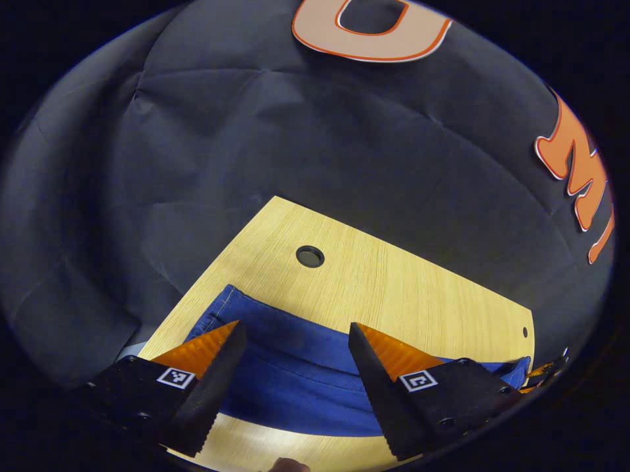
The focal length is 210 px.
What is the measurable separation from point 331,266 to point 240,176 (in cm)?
29.4

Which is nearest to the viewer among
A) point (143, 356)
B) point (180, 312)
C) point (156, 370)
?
point (156, 370)

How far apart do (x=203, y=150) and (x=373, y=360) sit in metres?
0.494

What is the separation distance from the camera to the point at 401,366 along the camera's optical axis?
84 mm

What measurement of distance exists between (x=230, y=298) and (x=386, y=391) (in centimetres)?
26.9

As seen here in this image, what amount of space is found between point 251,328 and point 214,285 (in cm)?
10.1

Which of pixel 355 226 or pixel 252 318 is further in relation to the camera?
pixel 355 226

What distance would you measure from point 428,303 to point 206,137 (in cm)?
62.4

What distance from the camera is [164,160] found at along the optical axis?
36.9 centimetres

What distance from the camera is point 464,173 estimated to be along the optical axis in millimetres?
272

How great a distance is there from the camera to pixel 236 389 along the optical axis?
0.185 m

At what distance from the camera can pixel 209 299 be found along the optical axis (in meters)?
0.277

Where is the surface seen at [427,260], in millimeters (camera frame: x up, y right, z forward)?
(-70, 293, 488)

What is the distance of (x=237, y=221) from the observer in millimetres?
544

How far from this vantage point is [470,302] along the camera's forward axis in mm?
430

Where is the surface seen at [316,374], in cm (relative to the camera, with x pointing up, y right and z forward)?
(-21.8, 0.6, 23.2)

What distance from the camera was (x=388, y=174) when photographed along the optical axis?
332 millimetres

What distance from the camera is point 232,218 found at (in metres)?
0.533

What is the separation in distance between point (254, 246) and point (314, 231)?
0.457 ft

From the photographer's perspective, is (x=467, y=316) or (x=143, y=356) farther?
(x=467, y=316)

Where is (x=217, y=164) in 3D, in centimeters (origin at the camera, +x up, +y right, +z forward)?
(18.4, -21.3, 40.7)

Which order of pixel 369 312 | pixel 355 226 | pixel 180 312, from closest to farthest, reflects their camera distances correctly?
1. pixel 180 312
2. pixel 369 312
3. pixel 355 226

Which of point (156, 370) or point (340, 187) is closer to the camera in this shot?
point (156, 370)
